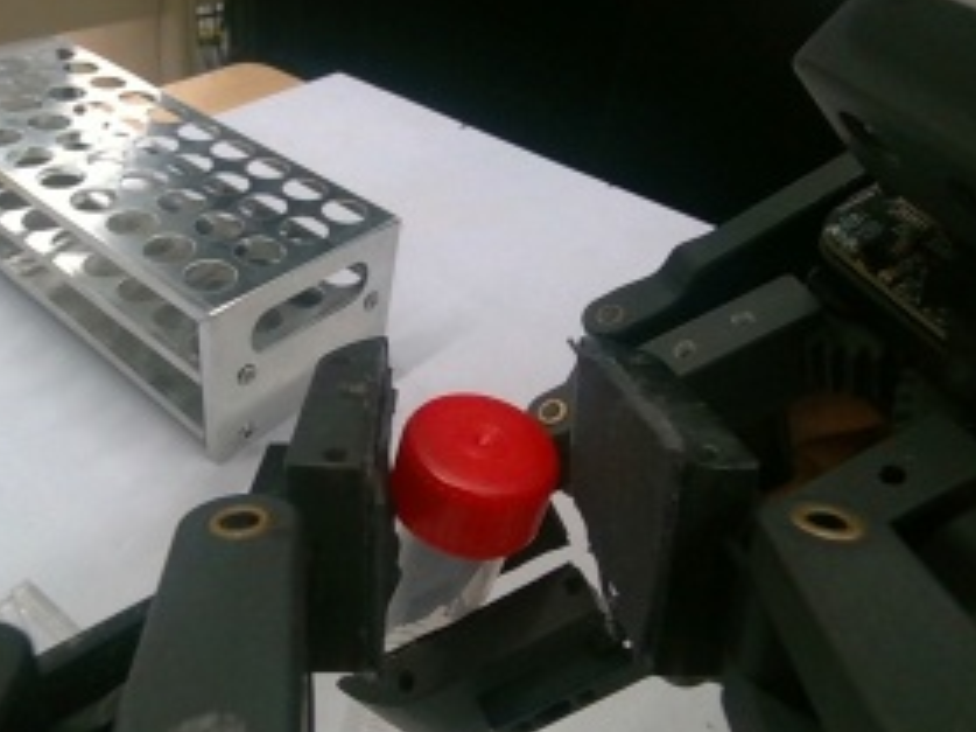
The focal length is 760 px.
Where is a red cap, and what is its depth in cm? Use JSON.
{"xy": [474, 478], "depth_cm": 9.6}
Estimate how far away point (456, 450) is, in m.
0.099
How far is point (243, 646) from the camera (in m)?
0.056
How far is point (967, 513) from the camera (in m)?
0.095
